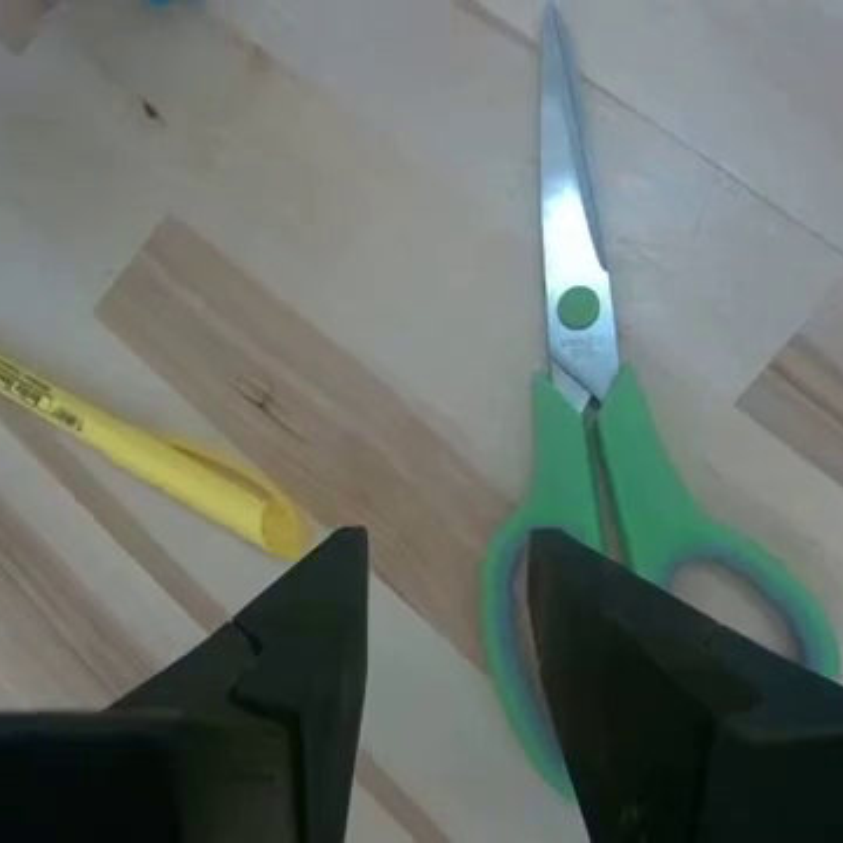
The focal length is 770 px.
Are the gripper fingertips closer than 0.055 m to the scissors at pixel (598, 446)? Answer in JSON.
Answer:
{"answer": false}
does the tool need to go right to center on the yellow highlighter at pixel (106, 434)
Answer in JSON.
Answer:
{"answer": false}
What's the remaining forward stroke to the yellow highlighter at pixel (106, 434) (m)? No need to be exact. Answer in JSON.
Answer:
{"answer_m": 0.10}
